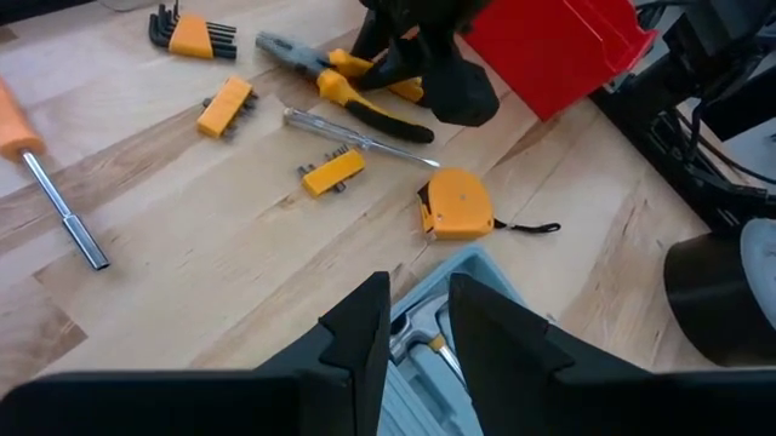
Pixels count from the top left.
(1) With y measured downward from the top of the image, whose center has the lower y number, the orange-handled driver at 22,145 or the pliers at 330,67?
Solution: The pliers.
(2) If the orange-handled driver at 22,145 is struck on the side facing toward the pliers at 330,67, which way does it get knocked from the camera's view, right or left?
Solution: Left.
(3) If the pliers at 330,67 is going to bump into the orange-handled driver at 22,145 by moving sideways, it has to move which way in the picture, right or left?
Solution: Left.
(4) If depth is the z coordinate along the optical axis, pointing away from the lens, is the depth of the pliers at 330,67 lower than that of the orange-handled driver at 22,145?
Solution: No.
